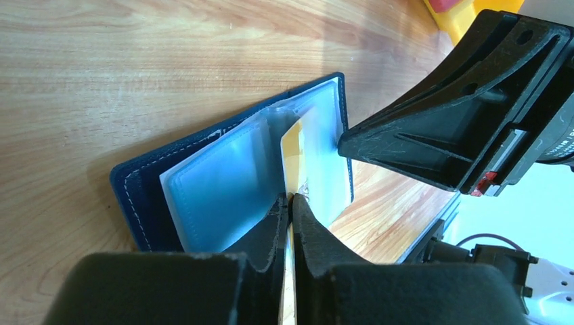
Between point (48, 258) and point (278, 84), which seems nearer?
point (48, 258)

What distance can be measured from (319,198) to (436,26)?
0.925 ft

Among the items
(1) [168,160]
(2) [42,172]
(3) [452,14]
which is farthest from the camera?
(3) [452,14]

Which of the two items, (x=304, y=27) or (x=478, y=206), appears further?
(x=478, y=206)

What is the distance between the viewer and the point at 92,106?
9.4 cm

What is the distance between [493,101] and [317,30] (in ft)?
0.351

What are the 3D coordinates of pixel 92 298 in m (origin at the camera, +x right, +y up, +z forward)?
(-0.021, -0.014, 0.030)

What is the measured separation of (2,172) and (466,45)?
0.222 metres

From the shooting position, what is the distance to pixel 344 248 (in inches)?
3.24

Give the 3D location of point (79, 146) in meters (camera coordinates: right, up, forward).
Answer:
(-0.069, 0.006, 0.094)

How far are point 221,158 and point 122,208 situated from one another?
0.041 metres

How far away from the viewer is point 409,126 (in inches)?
6.93

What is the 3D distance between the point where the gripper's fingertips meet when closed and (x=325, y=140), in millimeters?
53

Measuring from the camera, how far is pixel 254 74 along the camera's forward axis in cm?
14.4

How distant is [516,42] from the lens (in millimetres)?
148

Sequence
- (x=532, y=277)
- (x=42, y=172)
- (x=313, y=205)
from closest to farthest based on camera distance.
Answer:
(x=42, y=172) < (x=313, y=205) < (x=532, y=277)

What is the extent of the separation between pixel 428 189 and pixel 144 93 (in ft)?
1.472

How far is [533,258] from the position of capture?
39.6 cm

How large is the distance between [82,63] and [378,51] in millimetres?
210

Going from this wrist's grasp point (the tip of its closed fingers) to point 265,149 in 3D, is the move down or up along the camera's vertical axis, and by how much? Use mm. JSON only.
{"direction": "up", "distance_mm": 25}

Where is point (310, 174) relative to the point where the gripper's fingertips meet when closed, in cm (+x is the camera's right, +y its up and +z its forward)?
(1.2, 1.2, 2.1)

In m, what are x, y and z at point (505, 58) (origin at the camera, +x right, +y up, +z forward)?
(0.110, 0.055, 0.149)

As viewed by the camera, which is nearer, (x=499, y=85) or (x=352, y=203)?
(x=499, y=85)

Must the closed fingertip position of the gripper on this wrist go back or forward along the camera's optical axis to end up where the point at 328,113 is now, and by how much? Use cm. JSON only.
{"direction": "forward", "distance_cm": 3.6}

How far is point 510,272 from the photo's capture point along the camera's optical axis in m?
0.401

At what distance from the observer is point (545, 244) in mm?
637

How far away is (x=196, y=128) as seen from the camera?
4.93 inches
